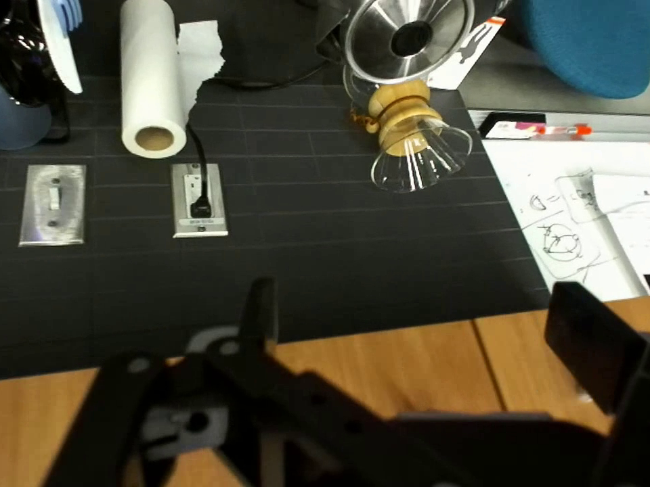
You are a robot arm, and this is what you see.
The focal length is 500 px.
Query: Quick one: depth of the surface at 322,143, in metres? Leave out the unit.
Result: 0.75
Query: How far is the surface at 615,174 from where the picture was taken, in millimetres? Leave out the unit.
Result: 1094
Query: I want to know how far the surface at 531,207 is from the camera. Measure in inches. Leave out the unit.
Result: 39
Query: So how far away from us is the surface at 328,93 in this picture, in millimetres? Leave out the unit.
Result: 812
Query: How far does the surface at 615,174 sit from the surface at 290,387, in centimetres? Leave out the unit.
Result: 120
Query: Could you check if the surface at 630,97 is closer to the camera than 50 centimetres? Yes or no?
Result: no
